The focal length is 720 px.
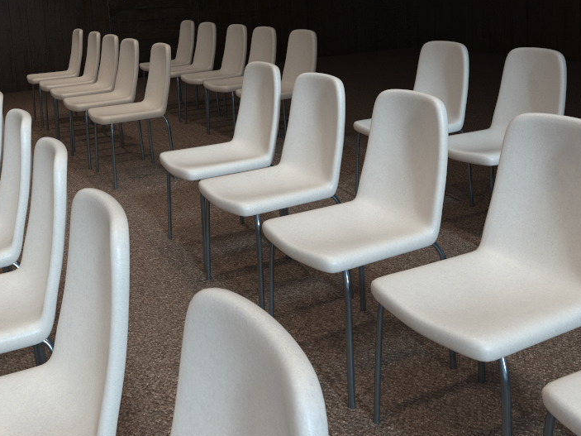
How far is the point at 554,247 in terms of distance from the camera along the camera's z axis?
2.10m

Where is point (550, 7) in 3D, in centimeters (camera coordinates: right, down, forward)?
(347, -280, 955)

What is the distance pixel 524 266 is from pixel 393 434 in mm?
612

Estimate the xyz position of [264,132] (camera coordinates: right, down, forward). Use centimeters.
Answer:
(-13, -42, 356)

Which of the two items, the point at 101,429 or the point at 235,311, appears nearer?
the point at 235,311

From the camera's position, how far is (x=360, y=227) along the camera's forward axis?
8.40ft

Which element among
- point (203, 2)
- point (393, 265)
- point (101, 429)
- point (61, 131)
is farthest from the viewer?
point (203, 2)

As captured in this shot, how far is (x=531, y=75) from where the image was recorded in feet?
11.9

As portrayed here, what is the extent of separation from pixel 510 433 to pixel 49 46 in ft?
28.2

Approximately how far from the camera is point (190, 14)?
996 centimetres

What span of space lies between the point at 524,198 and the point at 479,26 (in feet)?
30.4

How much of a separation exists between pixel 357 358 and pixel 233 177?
3.09ft

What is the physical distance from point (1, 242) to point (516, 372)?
178 centimetres

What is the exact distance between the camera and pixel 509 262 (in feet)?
7.18

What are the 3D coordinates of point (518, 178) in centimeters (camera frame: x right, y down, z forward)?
(67, -12, 218)

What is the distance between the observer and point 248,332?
968 mm

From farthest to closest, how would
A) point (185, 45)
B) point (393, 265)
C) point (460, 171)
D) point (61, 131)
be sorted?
point (185, 45) → point (61, 131) → point (460, 171) → point (393, 265)

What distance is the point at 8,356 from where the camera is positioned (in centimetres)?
273

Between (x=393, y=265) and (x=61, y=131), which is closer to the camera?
(x=393, y=265)

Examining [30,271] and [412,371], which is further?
[412,371]

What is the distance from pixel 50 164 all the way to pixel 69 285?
53cm

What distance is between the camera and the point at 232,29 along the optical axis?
21.1ft

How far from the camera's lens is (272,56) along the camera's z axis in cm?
578
